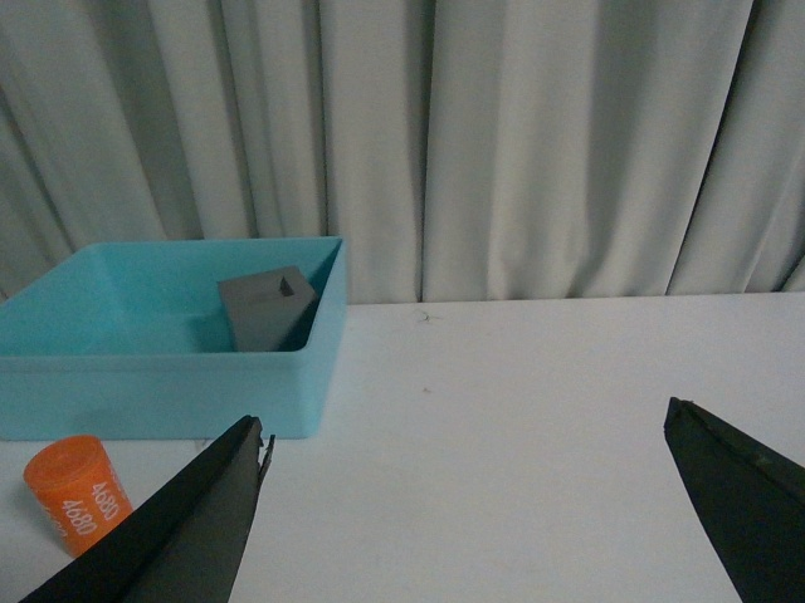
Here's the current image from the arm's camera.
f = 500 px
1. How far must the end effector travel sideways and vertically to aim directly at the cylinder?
That's 221 mm left and 199 mm down.
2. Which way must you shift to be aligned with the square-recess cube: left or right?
The square-recess cube? left.
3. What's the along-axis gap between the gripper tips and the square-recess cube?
Something like 347 mm.
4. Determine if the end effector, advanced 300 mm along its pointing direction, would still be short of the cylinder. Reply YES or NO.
NO
